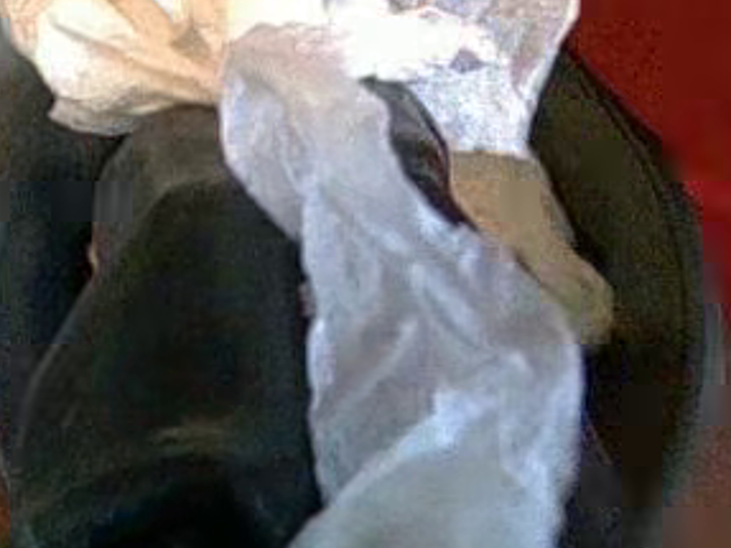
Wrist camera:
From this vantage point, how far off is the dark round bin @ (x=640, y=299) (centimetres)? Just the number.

45.9

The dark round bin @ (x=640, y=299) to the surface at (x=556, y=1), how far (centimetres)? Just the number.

36.4

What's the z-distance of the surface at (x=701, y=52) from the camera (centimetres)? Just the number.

32.7

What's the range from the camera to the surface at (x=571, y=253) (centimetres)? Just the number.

49.4

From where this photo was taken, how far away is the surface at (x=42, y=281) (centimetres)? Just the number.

44.6

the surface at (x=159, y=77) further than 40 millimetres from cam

Yes.

